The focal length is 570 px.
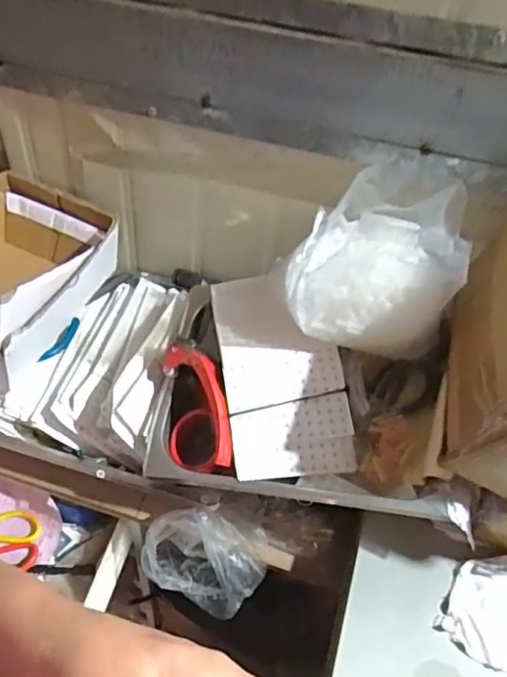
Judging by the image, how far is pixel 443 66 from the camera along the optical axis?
0.58 m

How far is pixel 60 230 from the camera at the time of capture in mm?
779

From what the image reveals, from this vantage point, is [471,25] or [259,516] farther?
[259,516]

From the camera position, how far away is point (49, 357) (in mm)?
709

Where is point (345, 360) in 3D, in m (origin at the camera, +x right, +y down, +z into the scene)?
(0.096, 0.030, 0.644)

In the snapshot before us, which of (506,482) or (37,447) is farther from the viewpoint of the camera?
(37,447)

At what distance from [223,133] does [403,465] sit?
16.17 inches

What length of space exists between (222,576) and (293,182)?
462 mm

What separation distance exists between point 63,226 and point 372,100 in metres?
0.40

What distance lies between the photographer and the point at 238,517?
2.183 feet

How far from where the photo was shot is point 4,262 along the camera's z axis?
2.536ft

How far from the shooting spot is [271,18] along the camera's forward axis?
0.58 m

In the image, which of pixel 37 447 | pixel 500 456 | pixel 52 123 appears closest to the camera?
pixel 500 456

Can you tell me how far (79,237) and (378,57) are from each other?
40.3 cm

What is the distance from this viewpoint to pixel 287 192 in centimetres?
72.5

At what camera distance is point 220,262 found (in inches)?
32.16

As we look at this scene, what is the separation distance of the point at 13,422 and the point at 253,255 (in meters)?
0.37

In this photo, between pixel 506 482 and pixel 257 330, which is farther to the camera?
pixel 257 330

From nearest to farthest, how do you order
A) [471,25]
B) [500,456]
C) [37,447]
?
[500,456] → [471,25] → [37,447]

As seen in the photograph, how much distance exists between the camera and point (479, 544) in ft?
2.01

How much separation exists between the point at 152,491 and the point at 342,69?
469 millimetres

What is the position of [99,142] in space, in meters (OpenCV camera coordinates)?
(-0.189, -0.227, 0.727)

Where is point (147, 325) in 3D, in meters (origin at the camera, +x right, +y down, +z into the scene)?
(-0.138, -0.013, 0.744)
